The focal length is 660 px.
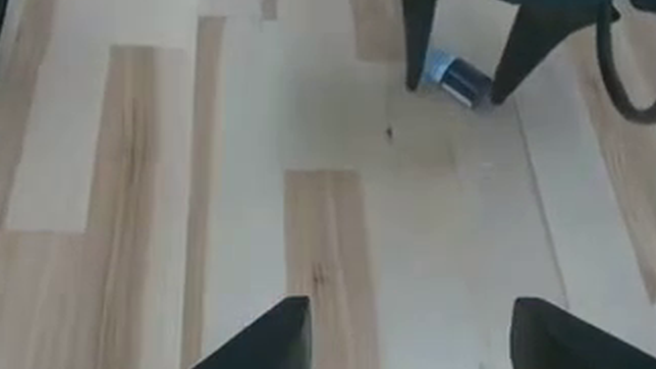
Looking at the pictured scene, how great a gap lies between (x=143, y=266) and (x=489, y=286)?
0.516 feet

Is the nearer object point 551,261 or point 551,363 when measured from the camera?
point 551,363

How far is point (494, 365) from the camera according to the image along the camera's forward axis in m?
0.286

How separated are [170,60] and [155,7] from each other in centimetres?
3.9

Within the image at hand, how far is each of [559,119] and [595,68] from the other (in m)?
0.054

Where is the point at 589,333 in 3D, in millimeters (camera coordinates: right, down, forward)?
(36, 20, 88)

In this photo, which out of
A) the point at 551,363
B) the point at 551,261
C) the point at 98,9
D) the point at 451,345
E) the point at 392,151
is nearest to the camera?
the point at 551,363

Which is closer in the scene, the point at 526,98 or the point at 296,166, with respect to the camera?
the point at 296,166

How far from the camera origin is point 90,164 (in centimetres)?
31.1

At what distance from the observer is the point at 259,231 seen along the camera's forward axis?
11.99 inches

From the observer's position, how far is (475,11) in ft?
1.344

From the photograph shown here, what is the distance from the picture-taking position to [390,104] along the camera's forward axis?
358mm

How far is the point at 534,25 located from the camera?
337mm

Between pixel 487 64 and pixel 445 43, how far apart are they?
28 mm

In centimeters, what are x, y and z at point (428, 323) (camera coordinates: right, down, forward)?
(4.5, 6.2, 29.2)

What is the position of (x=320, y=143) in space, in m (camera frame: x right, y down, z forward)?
(-0.003, -0.020, 0.337)

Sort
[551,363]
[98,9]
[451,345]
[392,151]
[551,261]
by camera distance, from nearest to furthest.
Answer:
[551,363]
[451,345]
[551,261]
[392,151]
[98,9]

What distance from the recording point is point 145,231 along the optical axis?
0.972 ft

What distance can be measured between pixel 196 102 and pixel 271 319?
10.11 inches

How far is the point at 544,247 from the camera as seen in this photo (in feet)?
1.061

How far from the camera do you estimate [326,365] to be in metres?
0.275

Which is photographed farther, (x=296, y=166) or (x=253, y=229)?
(x=296, y=166)

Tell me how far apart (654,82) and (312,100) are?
0.215m
